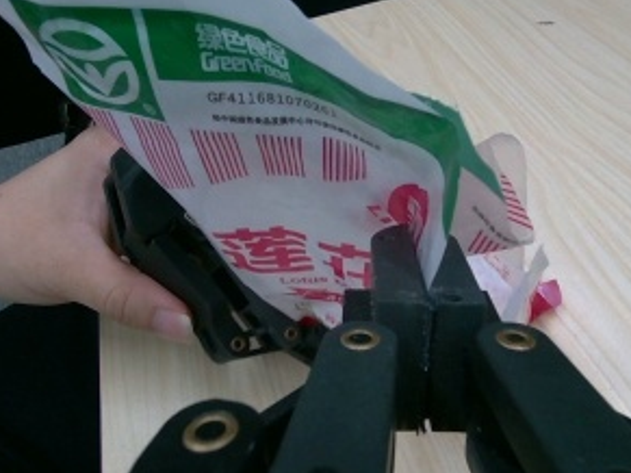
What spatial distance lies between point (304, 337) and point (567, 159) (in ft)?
0.693

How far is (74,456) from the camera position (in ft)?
1.043

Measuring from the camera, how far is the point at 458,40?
1.270 ft

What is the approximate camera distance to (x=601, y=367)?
0.203m

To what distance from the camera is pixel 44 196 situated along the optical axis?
21.4cm

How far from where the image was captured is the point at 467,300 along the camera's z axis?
76 millimetres

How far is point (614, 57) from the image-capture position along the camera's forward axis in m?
0.343

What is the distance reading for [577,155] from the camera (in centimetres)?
28.5

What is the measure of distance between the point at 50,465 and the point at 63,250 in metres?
0.188

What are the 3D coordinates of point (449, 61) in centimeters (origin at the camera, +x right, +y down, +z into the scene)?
(10.9, -14.1, 37.0)

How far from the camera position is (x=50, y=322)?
1.260ft

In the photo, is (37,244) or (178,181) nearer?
(178,181)

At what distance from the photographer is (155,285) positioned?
7.62 inches

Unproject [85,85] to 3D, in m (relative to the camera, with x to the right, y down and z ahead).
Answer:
(-0.057, -0.038, 0.125)

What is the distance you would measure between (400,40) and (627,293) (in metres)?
0.280

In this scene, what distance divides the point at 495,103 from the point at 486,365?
308mm

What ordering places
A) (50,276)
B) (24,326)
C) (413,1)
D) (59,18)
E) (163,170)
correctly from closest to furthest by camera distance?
(59,18) < (163,170) < (50,276) < (24,326) < (413,1)

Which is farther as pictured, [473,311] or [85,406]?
[85,406]

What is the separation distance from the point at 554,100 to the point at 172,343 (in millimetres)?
296

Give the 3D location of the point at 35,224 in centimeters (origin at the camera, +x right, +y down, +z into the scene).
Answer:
(-11.6, -0.5, 21.0)

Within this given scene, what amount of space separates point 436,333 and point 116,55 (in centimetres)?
9.8

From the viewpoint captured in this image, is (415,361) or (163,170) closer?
(415,361)

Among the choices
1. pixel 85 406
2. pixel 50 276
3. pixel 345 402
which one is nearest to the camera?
pixel 345 402
